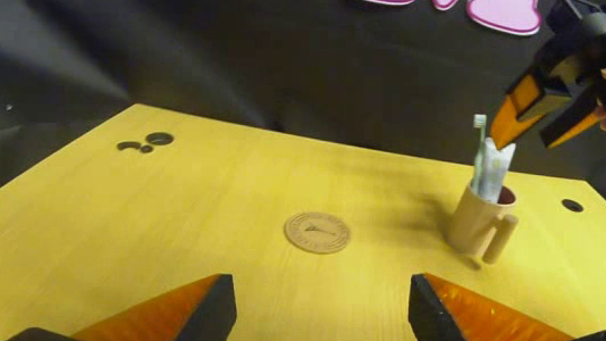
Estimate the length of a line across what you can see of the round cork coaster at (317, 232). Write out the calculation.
Physical size ≈ 9.0 cm
Edges: (284, 233), (351, 233)
Size in pixels = 351 - 284 = 67 px
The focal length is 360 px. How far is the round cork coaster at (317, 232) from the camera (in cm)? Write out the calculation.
Distance from the camera = focal length · physical size / size in pixels = 360 · 9.0 / 67 = 48.4 cm
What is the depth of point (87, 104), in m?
0.647
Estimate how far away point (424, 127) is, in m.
0.703
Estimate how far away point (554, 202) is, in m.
0.630
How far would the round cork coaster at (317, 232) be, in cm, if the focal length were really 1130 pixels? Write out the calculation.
Distance from the camera = focal length · physical size / size in pixels = 1130 · 9.0 / 67 = 151.8 cm
